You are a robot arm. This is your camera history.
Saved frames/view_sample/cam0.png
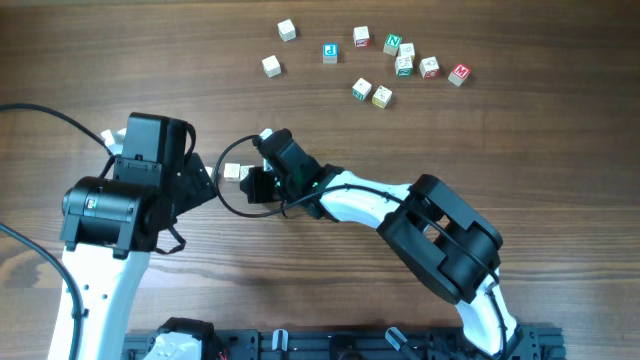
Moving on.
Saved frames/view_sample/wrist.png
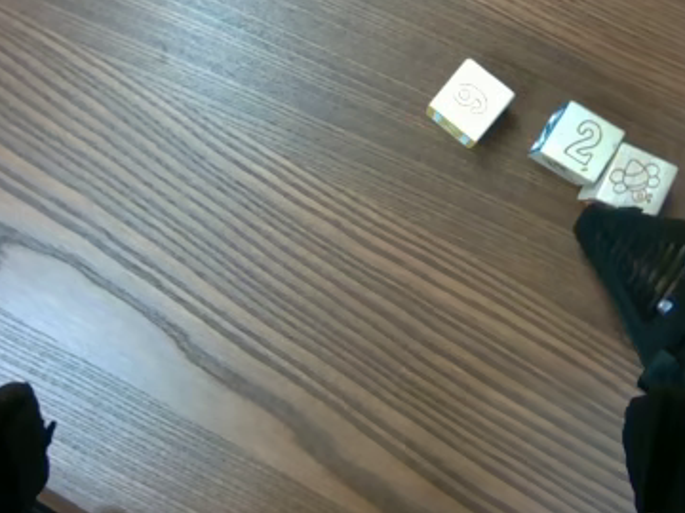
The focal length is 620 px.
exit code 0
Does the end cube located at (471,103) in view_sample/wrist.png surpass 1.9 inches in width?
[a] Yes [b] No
b
